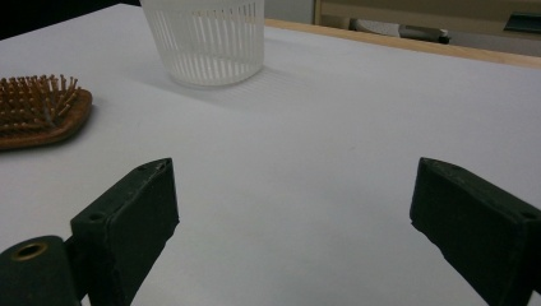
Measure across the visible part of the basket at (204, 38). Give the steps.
Actual span ≈ 11.7 cm
Opposite edges: (156, 43), (263, 43)
Span in the image = 263 − 156 = 107 px
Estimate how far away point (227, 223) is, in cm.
18.1
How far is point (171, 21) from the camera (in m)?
0.267
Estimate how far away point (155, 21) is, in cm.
28.3
